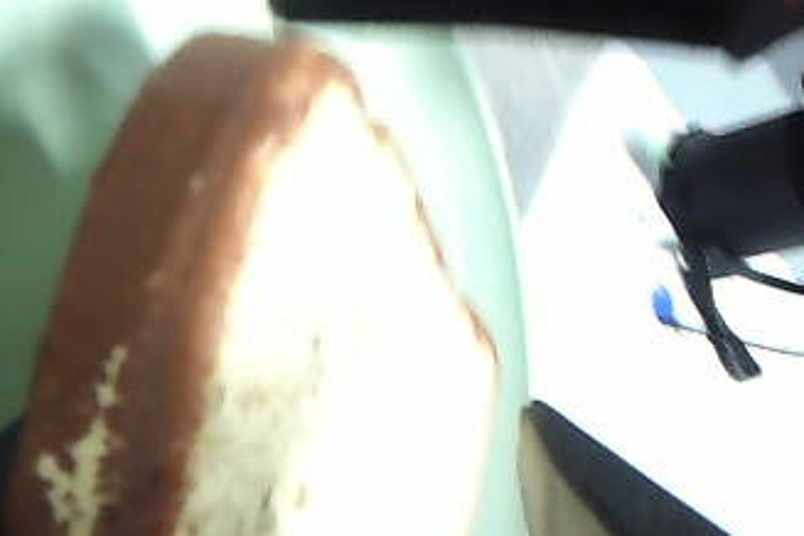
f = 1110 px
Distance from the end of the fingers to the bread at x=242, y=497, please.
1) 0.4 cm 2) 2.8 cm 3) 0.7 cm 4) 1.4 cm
2) 2.8 cm

